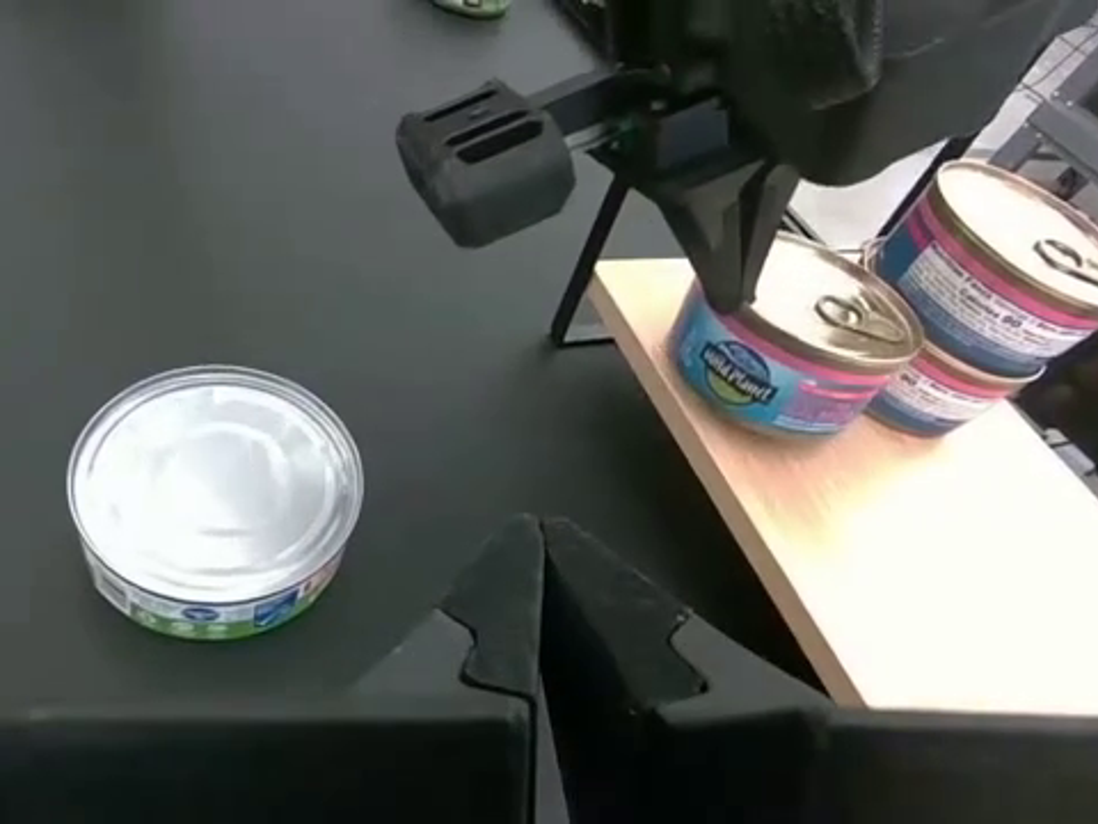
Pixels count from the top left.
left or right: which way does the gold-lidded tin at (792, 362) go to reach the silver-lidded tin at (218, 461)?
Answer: left
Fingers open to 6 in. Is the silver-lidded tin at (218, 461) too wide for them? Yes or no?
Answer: no
